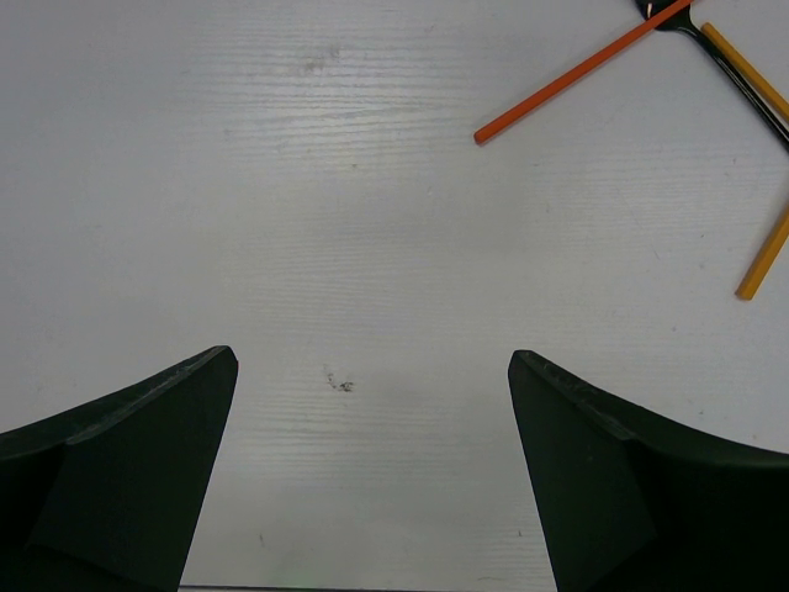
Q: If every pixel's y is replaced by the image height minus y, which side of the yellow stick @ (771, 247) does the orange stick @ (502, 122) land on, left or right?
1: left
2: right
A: 1: left
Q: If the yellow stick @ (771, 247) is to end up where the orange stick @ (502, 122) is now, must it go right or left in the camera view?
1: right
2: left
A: 2: left
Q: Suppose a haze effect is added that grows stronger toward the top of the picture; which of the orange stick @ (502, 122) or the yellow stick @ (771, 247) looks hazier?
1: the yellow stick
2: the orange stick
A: 2: the orange stick
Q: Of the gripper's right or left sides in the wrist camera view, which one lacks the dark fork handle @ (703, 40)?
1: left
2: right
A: 1: left
